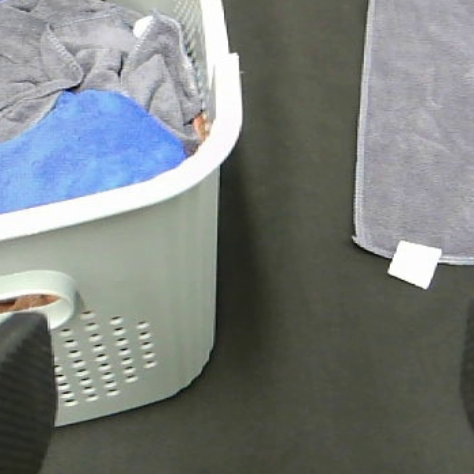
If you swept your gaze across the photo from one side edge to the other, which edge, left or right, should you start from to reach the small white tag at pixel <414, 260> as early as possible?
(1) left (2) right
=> (2) right
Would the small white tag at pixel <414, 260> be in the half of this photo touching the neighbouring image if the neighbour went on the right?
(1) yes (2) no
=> (1) yes
